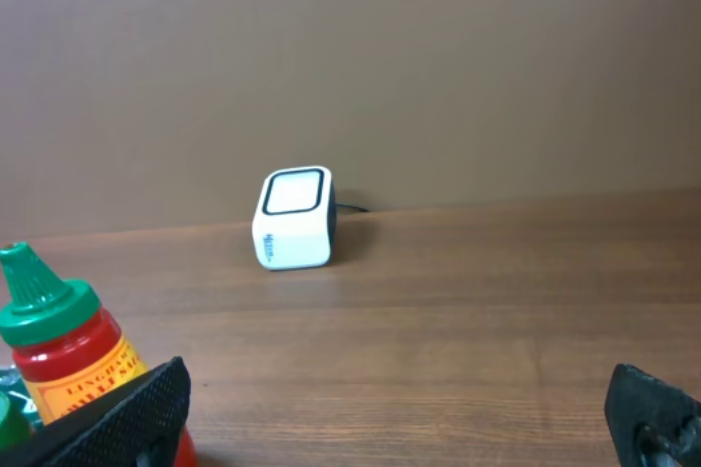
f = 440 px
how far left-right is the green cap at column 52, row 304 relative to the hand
Estimate: 16.5 cm to the left.

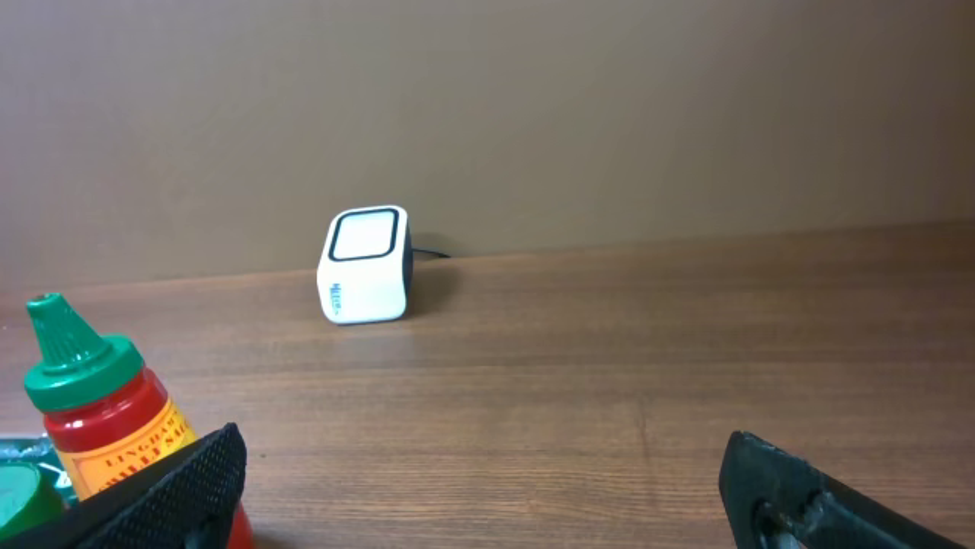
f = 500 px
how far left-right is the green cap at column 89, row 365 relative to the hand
Estimate: 16.5 cm to the left.

